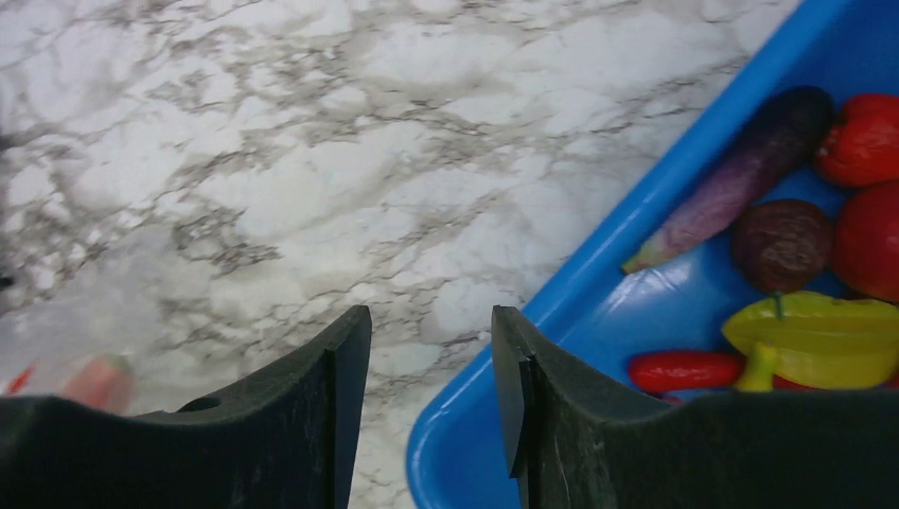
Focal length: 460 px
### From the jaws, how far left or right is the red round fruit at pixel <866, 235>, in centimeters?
Around 24.8 centimeters right.

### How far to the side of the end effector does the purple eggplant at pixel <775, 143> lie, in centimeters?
21.5 centimeters right to line up with the purple eggplant at pixel <775, 143>.

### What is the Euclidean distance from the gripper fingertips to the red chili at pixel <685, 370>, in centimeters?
Looks like 23.1 centimeters.

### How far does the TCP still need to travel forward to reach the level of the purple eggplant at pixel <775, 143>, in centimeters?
It's 15.8 centimeters.

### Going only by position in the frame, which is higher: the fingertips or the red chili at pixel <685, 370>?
In the frame, the fingertips appear higher than the red chili at pixel <685, 370>.

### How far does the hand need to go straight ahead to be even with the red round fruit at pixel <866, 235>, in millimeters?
It's 94 millimeters.

